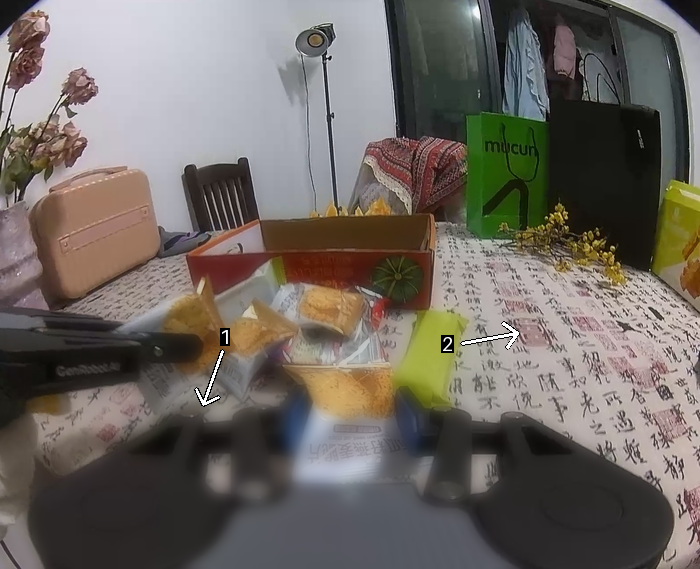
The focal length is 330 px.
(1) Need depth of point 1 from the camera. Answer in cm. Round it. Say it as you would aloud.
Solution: twenty-five centimetres
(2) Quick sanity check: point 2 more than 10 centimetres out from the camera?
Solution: yes
